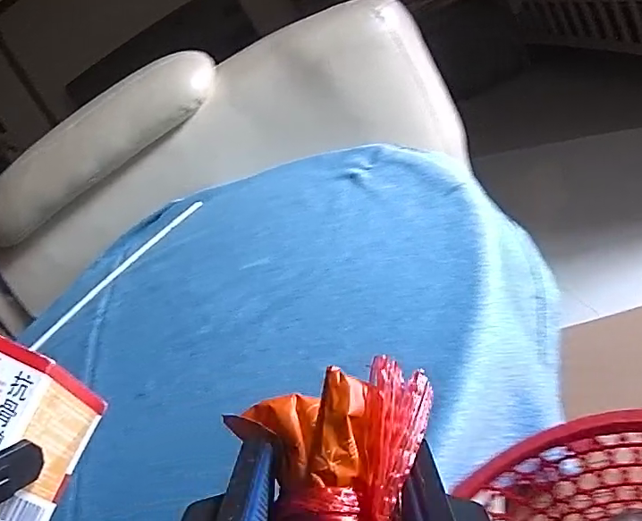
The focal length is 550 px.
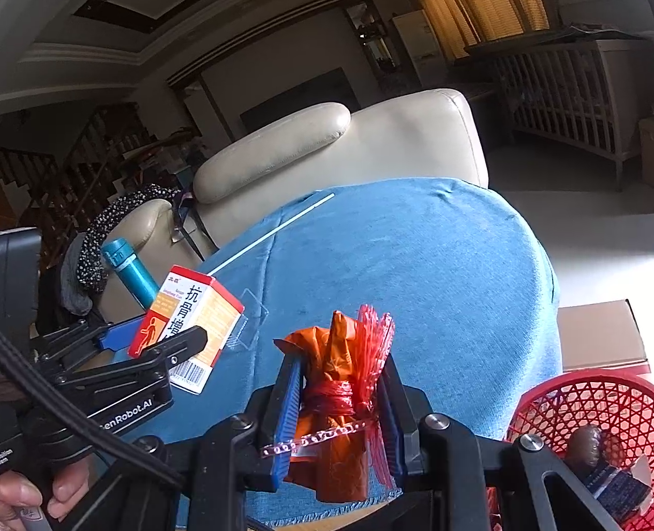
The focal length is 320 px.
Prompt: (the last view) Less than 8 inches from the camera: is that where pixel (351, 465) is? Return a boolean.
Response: True

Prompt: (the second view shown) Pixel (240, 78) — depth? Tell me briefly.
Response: It's roughly 162.7 inches from the lens.

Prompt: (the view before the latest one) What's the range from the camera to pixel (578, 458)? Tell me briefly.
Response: The camera is 11.3 inches from pixel (578, 458).

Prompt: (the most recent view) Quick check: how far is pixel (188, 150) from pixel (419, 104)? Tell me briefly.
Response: Looks like 147.9 inches.

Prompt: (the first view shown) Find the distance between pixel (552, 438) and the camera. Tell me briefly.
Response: I'd say 11.3 inches.

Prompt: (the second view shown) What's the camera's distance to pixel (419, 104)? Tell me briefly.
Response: About 32.1 inches.

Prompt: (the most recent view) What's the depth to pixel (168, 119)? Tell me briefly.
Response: Depth: 167.9 inches.

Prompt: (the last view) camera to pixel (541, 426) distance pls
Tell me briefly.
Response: Depth: 10.0 inches.

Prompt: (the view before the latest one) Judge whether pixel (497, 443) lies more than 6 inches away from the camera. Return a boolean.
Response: True

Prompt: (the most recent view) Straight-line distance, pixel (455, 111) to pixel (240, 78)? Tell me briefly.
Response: 175.2 inches or so.

